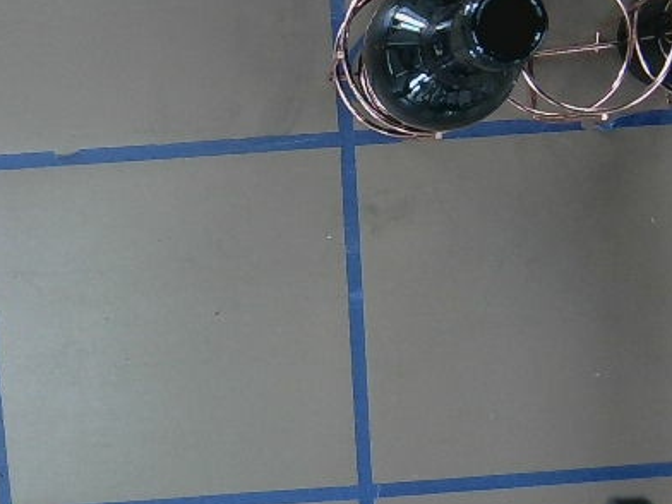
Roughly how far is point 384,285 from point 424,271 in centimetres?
2.8

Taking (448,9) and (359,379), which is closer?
(448,9)

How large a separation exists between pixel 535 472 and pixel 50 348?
13.32 inches

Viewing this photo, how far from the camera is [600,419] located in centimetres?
55.0

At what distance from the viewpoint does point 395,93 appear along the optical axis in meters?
0.35

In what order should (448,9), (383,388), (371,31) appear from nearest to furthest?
(448,9) < (371,31) < (383,388)

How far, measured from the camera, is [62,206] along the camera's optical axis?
510 millimetres

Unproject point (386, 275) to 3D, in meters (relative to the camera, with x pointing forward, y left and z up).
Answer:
(0.528, -0.033, -0.015)

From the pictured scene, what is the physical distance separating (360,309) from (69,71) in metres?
0.24

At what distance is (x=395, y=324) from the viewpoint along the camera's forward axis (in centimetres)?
53.3

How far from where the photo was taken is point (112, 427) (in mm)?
532

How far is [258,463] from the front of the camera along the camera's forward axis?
1.776 ft

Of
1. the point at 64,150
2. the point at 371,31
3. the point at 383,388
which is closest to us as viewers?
the point at 371,31

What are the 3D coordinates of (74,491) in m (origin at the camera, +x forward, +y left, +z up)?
(0.537, 0.177, -0.162)

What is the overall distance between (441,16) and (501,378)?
0.953 ft

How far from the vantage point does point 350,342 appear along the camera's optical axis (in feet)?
1.75

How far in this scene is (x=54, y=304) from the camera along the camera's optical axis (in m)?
0.52

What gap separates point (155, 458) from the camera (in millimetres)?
537

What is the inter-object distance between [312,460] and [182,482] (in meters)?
0.09

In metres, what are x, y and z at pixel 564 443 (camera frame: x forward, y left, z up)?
(0.551, -0.155, -0.130)

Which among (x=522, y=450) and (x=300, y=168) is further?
(x=522, y=450)

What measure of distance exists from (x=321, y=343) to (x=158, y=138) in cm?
17.3

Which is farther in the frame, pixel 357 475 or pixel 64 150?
pixel 357 475
